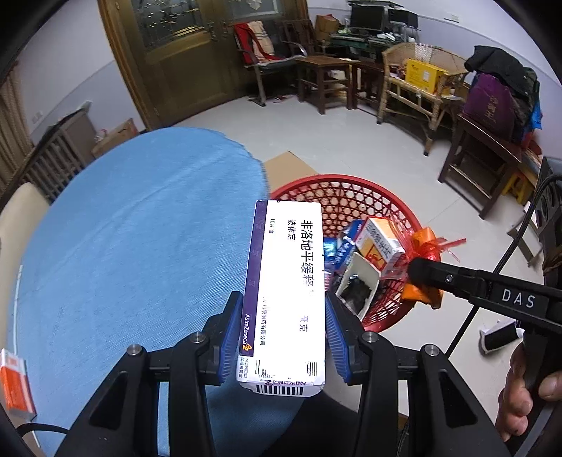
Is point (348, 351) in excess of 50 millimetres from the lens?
Yes
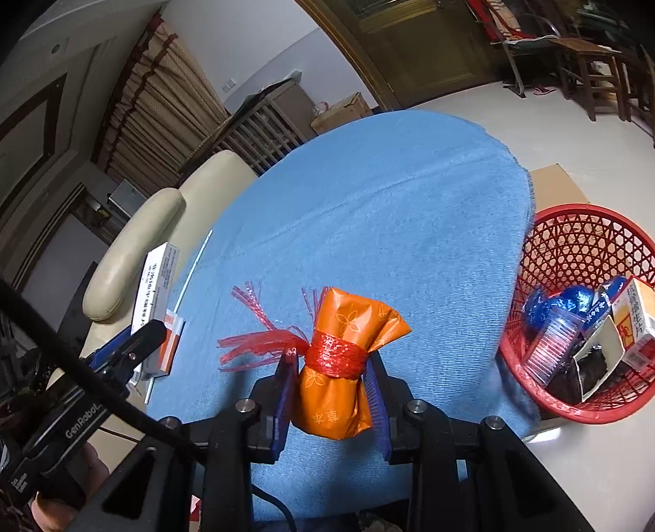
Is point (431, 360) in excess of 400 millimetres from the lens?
No
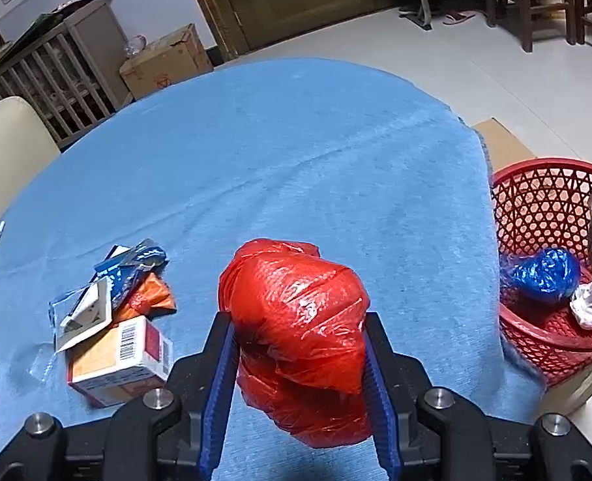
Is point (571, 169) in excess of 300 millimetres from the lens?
Yes
